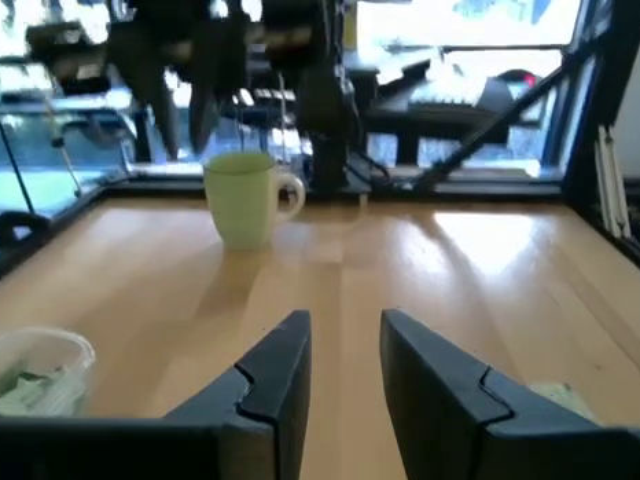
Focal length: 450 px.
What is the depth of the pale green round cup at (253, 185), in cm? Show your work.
Actual size ≈ 10.3 cm
Opposite edges: (215, 225), (275, 164)
Size in the image = √((275 - 215)² + (225 - 164)²) = 86 px
Depth = focal length × actual size / size in the image = 450 × 10.3 / 86 = 53.9 cm
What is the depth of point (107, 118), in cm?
254.7
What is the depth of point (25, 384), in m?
0.328
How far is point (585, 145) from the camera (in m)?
0.614
